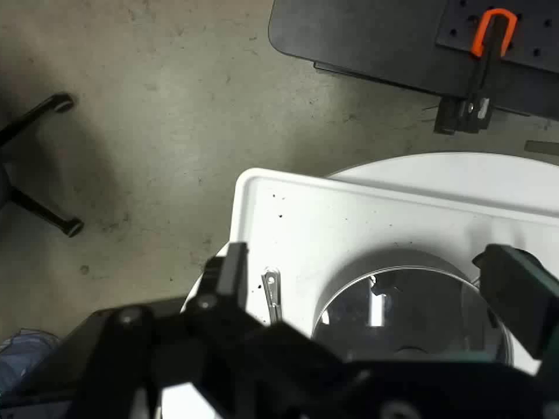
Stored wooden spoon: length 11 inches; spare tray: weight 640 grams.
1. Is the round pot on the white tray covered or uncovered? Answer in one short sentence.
The pot is covered with a glass lid.
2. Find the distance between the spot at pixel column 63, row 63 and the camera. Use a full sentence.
From the viewpoint of this photo, the spot at pixel column 63, row 63 is 1.657 meters away.
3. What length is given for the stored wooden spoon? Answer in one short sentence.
The stored wooden spoon is 11 inches long.
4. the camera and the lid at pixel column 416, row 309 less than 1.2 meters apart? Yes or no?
Yes.
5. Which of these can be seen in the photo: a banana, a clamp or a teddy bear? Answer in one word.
Clamp
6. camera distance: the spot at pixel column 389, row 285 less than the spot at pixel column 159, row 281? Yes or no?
Yes.
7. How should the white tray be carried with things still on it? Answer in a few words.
Keep it level and steady
